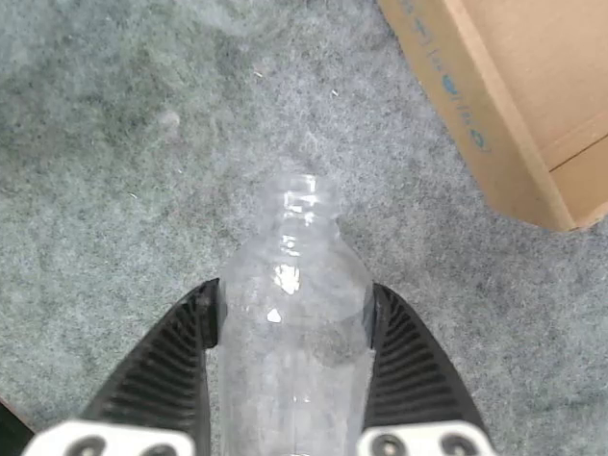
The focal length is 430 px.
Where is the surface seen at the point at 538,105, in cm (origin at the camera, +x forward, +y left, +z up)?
(19.2, -10.5, 5.5)

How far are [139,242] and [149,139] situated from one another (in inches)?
1.80

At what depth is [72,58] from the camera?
0.182 m

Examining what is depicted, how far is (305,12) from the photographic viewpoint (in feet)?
0.604

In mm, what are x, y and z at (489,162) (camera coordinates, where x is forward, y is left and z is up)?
(169, -73, 26)

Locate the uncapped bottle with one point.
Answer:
(294, 377)

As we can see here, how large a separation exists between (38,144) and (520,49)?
0.696 ft

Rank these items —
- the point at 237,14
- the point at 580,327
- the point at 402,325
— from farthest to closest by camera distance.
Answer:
the point at 580,327 → the point at 237,14 → the point at 402,325

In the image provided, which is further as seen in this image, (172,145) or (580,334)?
(580,334)

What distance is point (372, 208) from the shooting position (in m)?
0.200

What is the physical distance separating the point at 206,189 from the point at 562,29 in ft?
0.568

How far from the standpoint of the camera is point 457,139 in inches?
7.36

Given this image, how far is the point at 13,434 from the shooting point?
20.8cm

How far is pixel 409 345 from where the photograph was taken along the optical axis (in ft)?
0.338

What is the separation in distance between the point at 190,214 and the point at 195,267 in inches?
0.98

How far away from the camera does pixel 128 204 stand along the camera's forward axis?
19.2 cm

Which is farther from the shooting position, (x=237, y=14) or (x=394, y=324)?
(x=237, y=14)

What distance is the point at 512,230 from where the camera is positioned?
20.6 centimetres
